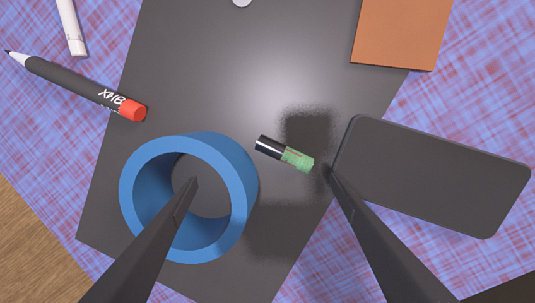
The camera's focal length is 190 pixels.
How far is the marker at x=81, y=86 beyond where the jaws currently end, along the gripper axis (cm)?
8.0 cm
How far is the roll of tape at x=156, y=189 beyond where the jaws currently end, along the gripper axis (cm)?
4.1 cm
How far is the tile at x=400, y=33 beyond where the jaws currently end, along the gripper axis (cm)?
6.6 cm
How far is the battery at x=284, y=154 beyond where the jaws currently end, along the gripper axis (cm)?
4.2 cm
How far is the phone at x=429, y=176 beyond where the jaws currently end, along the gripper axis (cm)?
2.7 cm
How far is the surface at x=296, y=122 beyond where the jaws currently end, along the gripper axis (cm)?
6.2 cm
